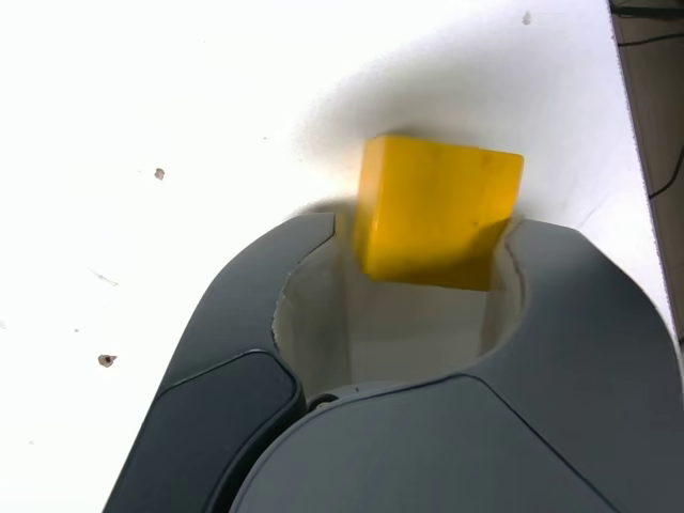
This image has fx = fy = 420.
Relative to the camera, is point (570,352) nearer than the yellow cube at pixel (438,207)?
yep
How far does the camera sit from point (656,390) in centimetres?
6.0
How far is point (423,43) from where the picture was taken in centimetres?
14.1
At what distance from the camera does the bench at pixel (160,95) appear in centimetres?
13.8
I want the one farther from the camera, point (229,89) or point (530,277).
point (229,89)
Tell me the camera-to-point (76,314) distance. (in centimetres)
15.4
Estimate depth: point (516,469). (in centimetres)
5.2
